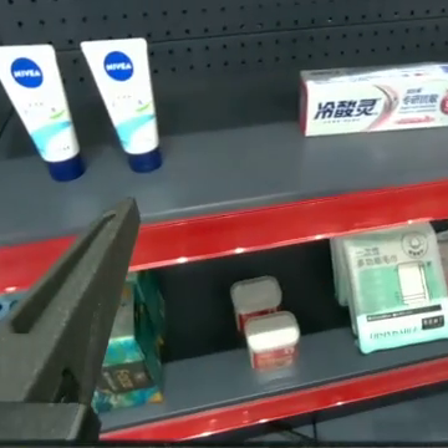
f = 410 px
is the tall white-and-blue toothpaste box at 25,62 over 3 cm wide Yes.
